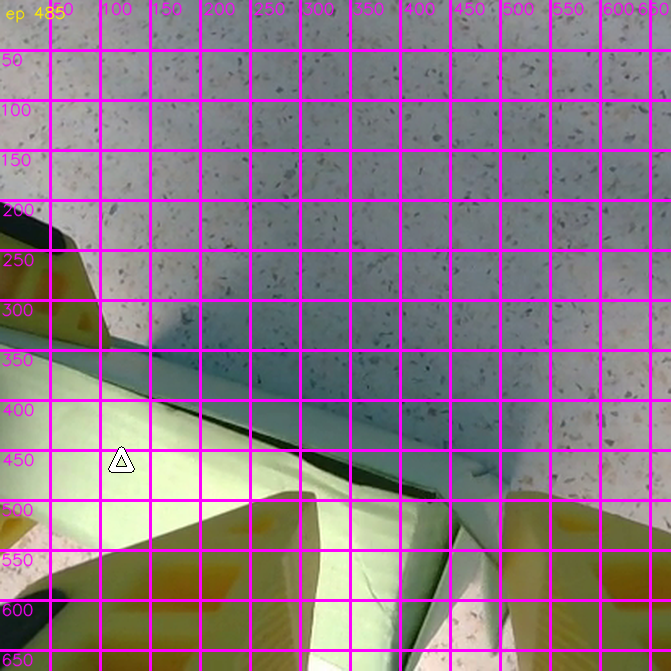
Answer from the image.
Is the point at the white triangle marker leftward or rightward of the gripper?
In this image, the point at the white triangle marker sits on the gripper's left.
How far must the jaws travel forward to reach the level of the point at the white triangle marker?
To be level with the point at the white triangle marker, the gripper must still advance 1.6 inches.
